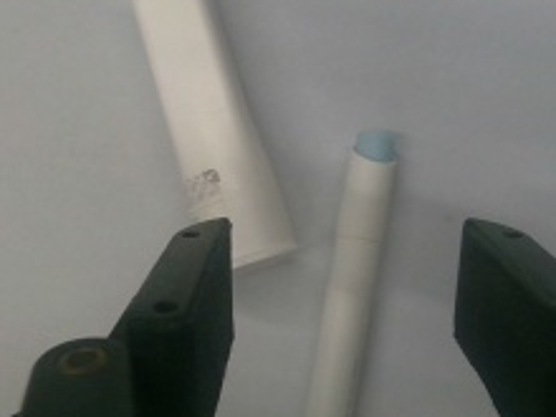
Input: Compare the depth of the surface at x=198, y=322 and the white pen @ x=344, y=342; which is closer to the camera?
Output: the surface at x=198, y=322
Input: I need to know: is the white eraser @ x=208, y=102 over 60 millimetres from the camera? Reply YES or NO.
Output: YES
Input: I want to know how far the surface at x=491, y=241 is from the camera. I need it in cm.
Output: 8.8 centimetres
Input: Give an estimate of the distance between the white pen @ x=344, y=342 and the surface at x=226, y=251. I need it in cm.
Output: 6.2 centimetres
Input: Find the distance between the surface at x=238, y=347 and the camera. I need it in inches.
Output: 6.1 inches
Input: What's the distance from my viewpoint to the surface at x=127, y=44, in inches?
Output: 6.6 inches
